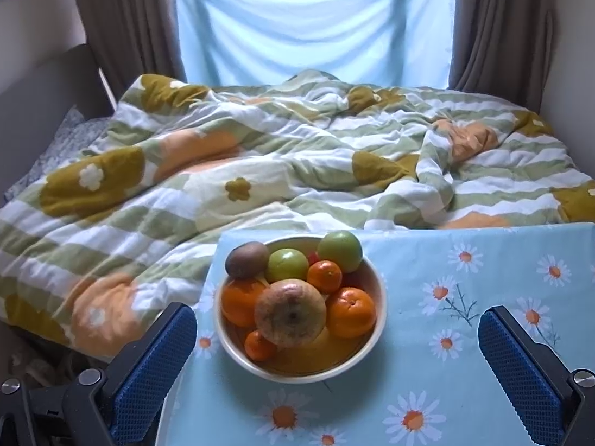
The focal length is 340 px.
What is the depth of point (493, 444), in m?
0.257
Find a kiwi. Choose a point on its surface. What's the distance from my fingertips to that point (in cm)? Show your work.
Where the fingertips would meet: at (338, 297), depth ≈ 13.1 cm
Kiwi: at (246, 261), depth ≈ 36.0 cm
Forward = object depth - fingertip depth = 36.0 - 13.1 = 22.9 cm
Right of the fingertips ≈ -10.3 cm
Down from the fingertips ≈ 2.2 cm
Distance = √(forward² + right² + down²) = √(22.9² + (-10.3)² + 2.2²) = 25.2 cm
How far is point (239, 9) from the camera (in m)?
1.297
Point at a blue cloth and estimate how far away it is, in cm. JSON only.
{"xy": [373, 19], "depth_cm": 136.2}
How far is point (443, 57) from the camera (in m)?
1.488
